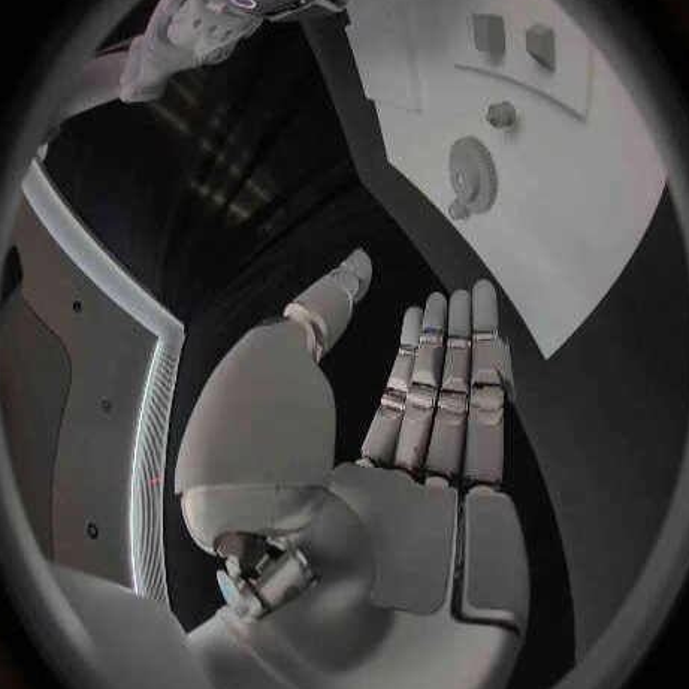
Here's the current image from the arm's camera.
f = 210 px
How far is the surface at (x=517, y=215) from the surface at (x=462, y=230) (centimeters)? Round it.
Around 11 centimeters.
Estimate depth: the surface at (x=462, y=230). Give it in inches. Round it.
About 9 inches.
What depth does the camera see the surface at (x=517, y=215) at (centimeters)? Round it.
Approximately 12 centimeters.
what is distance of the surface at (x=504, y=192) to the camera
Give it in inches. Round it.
I'd say 5 inches.
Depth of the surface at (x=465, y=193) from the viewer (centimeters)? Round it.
Somewhere near 15 centimeters.
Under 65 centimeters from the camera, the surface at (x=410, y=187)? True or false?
true
